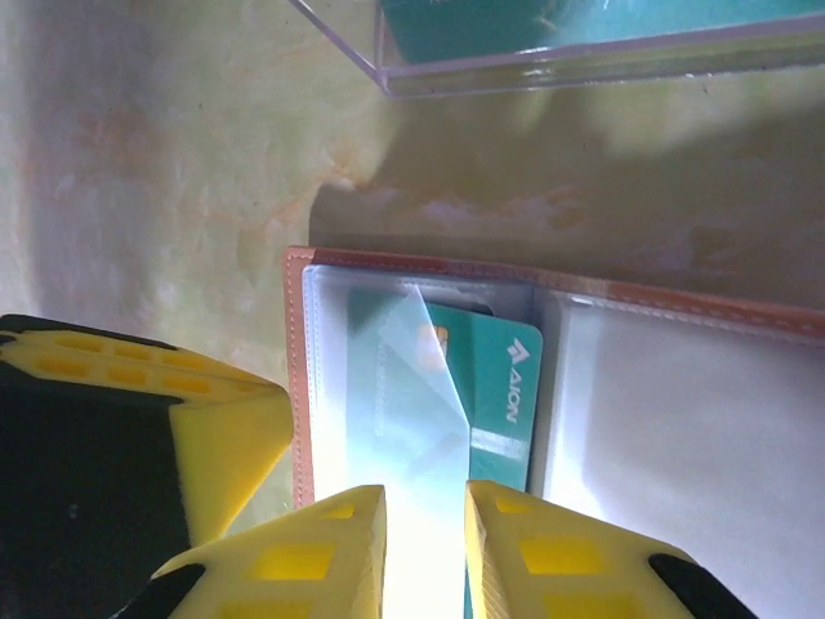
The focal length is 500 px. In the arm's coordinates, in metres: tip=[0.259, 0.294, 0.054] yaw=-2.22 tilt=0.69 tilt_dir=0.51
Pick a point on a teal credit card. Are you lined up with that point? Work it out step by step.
Teal credit card: at (442, 379)
Where the gripper would land if it went straight down: (504, 446)
Error right in the image ≈ -0.016 m
Error up in the image ≈ 0.014 m
Image right, in the arm's axes = (cos(yaw), sin(yaw)) = (cos(-2.22), sin(-2.22)) = (-0.605, -0.797)
Image up, in the arm's axes = (-sin(yaw), cos(yaw)) = (0.797, -0.605)
Move = error right × image right + error up × image up = -0.016 × (-0.605, -0.797) + 0.014 × (0.797, -0.605) = (0.021, 0.004) m
Goal = tip + move = (0.259, 0.294) + (0.021, 0.004) = (0.280, 0.298) m
Distance to move = √(0.021² + 0.004²) = 0.021 m
Lined up (within 0.02 m)? 0.021 ≥ 0.02, so no
